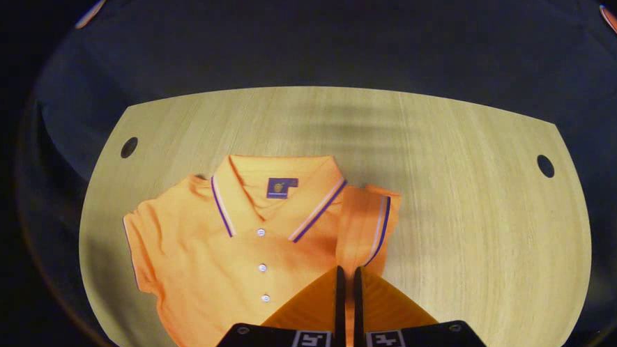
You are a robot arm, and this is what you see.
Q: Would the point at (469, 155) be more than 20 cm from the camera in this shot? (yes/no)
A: Yes
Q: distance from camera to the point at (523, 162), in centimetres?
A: About 26.1 cm
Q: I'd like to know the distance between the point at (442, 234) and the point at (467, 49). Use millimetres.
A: About 301 mm
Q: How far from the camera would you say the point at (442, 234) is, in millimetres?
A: About 236 mm
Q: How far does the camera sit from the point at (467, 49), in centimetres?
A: About 20.9 cm
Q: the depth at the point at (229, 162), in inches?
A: About 12.0 in
